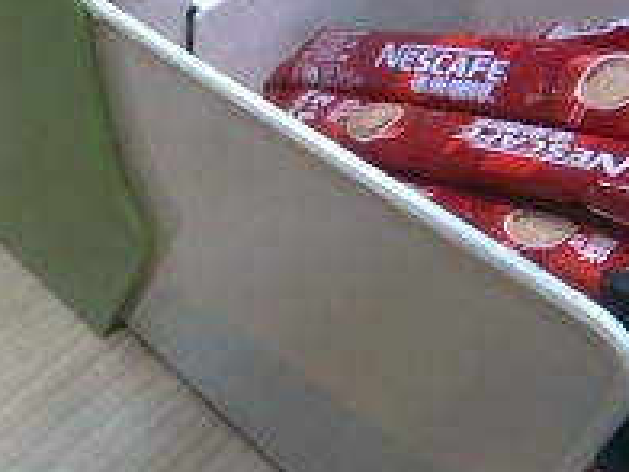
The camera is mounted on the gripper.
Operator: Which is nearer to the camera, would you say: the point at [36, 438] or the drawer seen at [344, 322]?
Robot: Should be the drawer seen at [344, 322].
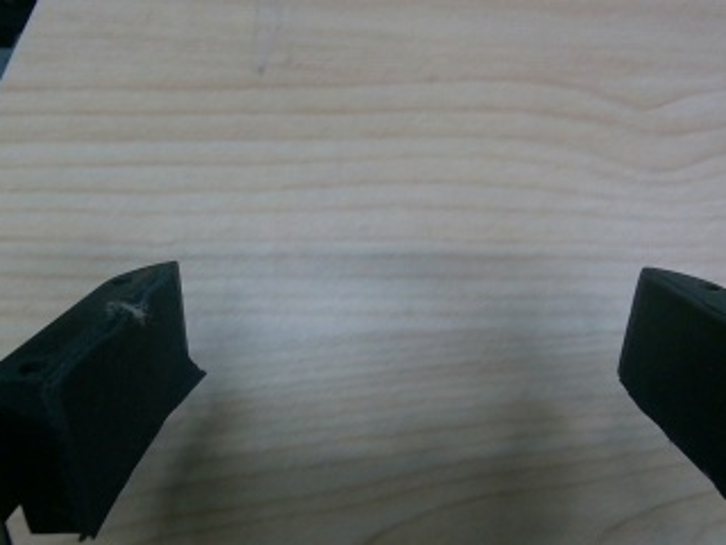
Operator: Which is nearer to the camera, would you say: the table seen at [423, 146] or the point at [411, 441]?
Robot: Should be the point at [411, 441].
